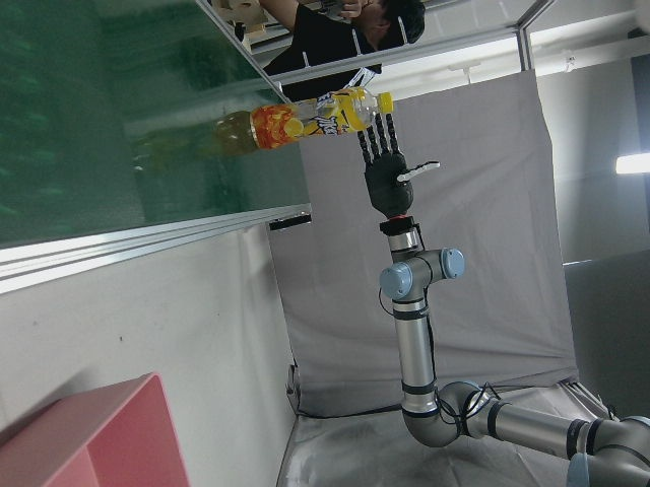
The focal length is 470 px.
1. What's the distance to the point at (98,211) from the camera position?
A: 6.1 inches
B: 10.6 inches
C: 18.4 inches
B
2. State how much farther from the camera the point at (541,252) is than the point at (251,359).
A: 13.7 inches
B: 23.5 inches
C: 8.0 inches
D: 4.7 inches
A
3. From this vantage point, how far off is the point at (199,415)?
A: 97.6 inches
B: 31.9 inches
C: 170.7 inches
D: 55.8 inches
B
4. What is the distance between the camera and the point at (21,139)?
A: 31.4 inches
B: 8.6 inches
C: 13.2 inches
D: 20.4 inches
B
5. dist the point at (251,359) to the point at (541,252)?
A: 38.4 inches
B: 24.4 inches
C: 94.4 inches
D: 60.2 inches
A
